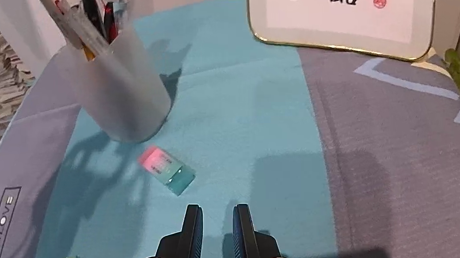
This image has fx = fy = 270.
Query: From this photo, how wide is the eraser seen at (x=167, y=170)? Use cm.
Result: 2.1 cm
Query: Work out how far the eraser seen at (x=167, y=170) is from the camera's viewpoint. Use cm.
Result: 20.1 cm
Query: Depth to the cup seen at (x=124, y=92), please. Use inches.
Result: 7.8 in
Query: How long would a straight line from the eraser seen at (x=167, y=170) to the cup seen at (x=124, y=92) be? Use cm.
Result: 6.8 cm
